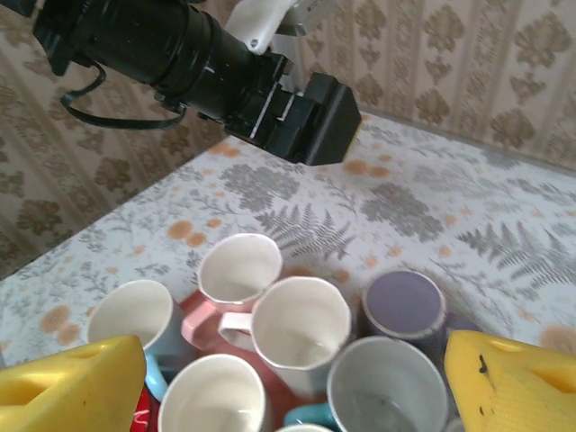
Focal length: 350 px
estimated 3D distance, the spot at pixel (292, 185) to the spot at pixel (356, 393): 359 mm
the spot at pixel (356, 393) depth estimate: 293 mm
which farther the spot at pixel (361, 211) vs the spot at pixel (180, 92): the spot at pixel (361, 211)
